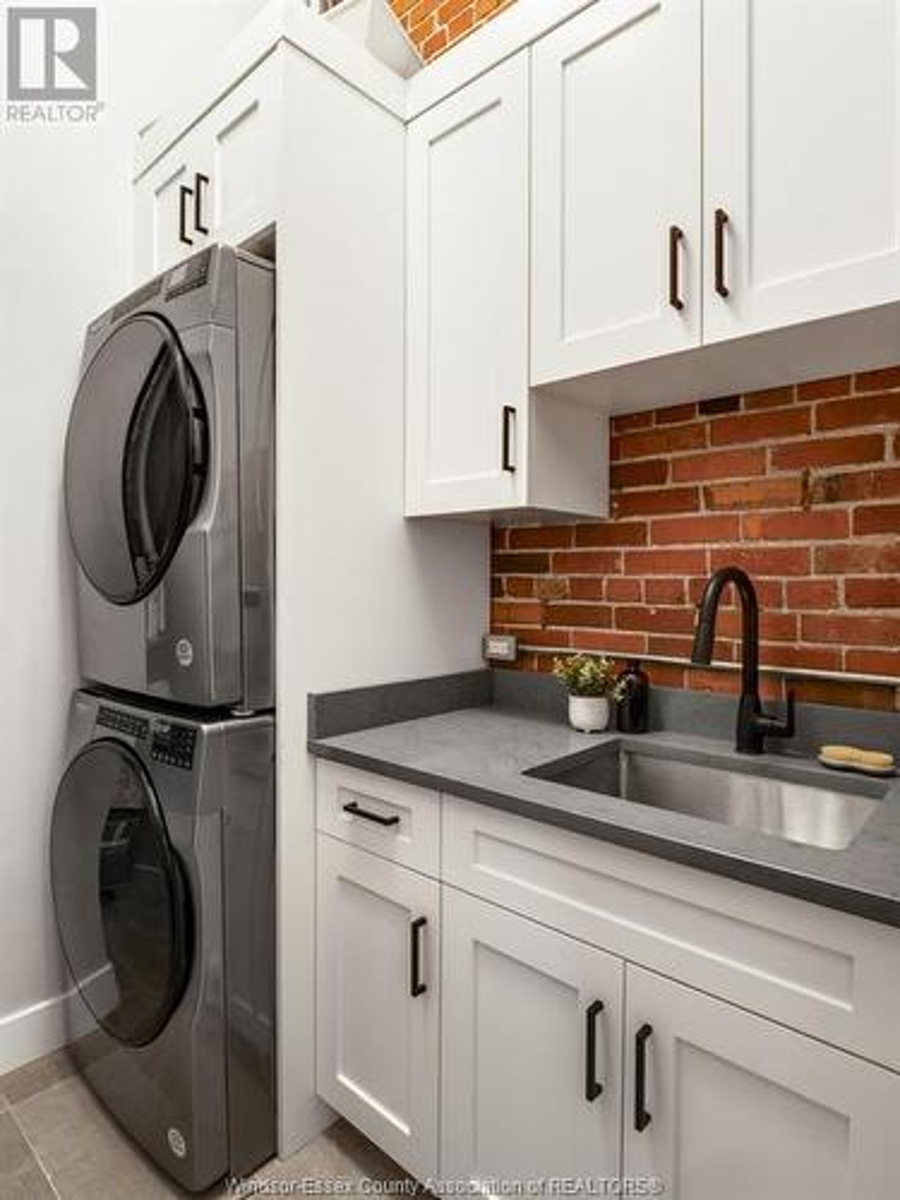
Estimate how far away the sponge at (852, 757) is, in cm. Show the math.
Opposite edges: (818, 754), (895, 765)
Actual size ≈ 14.6 cm
Apparent size = sqrt((895 - 818)^2 + (765 - 754)^2) = 78 px
Focal length ≈ 710 px
Depth = focal length * actual size / apparent size = 710 * 14.6 / 78 = 132.9 cm
